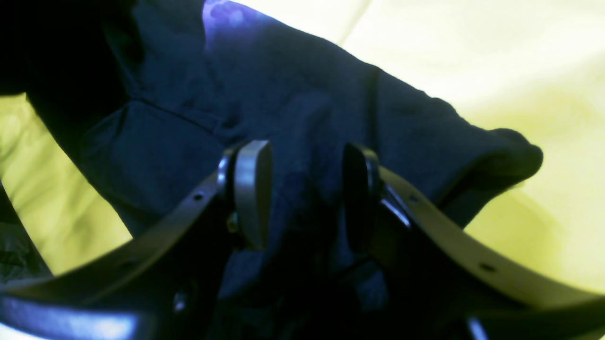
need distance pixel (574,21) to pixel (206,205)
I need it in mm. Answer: 224 mm
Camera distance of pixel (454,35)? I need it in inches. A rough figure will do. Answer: 7 in
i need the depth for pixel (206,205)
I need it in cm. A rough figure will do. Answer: 8 cm
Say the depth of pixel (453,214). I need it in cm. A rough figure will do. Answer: 13 cm
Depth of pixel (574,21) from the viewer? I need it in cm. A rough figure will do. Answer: 15 cm
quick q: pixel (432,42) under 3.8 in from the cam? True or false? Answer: false
